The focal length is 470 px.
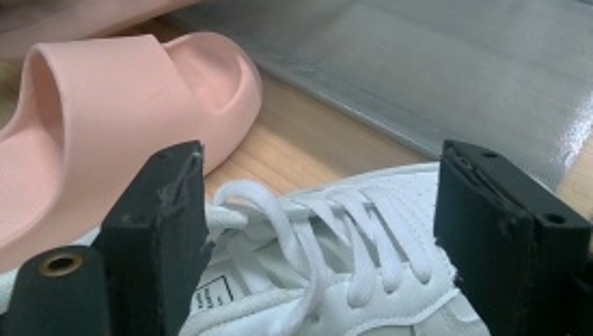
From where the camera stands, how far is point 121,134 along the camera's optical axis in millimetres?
241

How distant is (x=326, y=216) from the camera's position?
0.173 meters

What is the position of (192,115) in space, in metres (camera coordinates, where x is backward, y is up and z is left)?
(-0.269, 0.031, 0.060)

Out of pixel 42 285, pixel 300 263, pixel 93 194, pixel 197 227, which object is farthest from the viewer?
pixel 93 194

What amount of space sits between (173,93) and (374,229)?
14.6 cm

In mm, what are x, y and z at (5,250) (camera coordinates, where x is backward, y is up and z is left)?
(-229, -41, 145)

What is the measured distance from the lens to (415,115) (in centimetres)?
32.2

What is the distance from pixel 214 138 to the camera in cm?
28.0

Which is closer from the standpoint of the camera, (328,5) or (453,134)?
(453,134)

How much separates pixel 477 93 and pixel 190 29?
0.239m

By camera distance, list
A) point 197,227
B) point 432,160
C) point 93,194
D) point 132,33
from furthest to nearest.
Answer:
point 132,33, point 432,160, point 93,194, point 197,227

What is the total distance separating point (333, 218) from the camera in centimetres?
17.4

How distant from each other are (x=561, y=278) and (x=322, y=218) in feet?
0.349

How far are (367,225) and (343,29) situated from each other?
0.257 metres

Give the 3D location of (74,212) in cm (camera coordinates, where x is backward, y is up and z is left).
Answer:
(-24.2, -2.3, 11.6)

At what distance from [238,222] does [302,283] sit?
0.100 feet

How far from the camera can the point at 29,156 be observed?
268 millimetres

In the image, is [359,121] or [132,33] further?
[132,33]

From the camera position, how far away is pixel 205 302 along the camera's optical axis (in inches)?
7.04

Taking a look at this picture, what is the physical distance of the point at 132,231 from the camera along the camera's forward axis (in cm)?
7.0

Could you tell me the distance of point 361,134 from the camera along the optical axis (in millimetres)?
314

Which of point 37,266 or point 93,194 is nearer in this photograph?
point 37,266

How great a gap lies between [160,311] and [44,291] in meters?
0.018
